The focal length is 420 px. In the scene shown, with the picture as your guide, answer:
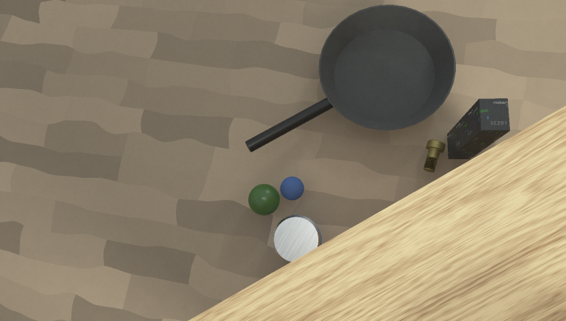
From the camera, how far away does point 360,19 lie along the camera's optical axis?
79.9 centimetres

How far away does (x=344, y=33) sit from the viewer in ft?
2.638

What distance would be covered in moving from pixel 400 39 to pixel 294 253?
0.448m

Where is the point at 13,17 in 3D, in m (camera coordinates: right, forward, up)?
(-0.605, 0.951, 0.321)

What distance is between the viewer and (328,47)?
2.599ft

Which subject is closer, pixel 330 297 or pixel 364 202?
pixel 330 297

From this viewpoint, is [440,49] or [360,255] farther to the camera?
[440,49]

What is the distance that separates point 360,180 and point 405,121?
0.132 meters

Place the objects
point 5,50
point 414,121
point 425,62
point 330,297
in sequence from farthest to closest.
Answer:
point 5,50 → point 425,62 → point 414,121 → point 330,297

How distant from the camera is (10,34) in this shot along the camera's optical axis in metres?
0.943

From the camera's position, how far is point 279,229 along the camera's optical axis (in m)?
0.738

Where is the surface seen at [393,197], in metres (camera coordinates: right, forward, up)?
(0.197, 0.756, -0.066)

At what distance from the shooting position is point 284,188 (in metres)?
0.748

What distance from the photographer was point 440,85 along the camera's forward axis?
763mm

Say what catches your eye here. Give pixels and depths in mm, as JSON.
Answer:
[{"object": "ball", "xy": [263, 199], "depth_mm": 731}, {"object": "bolt", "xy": [433, 154], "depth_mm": 737}, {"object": "pan", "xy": [379, 71], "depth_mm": 802}]

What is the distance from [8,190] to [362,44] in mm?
770

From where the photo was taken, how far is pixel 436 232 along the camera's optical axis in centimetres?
23.7

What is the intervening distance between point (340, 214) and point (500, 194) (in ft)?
1.751
